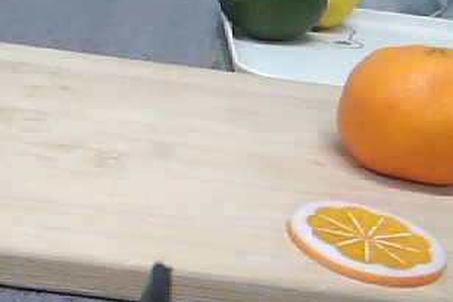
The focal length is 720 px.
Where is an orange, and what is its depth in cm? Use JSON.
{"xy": [424, 112], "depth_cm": 31.8}
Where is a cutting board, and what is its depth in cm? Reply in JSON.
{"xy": [61, 171], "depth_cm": 30.7}
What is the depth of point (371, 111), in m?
0.332
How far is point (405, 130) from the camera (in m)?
0.323
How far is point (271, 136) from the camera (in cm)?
37.5
